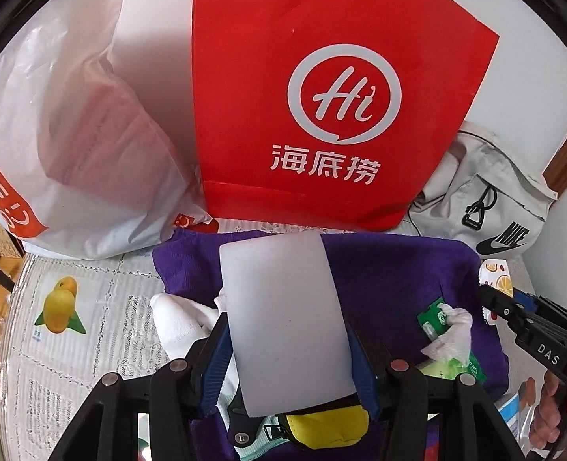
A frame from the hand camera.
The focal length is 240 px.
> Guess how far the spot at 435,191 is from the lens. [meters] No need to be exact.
0.25 meters
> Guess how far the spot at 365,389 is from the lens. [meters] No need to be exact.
0.07 meters
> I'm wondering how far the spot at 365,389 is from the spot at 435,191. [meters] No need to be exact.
0.27 meters
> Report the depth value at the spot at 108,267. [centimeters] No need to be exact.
20 centimeters
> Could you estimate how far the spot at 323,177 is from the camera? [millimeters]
216 millimeters
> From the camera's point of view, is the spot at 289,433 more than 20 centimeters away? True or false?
False
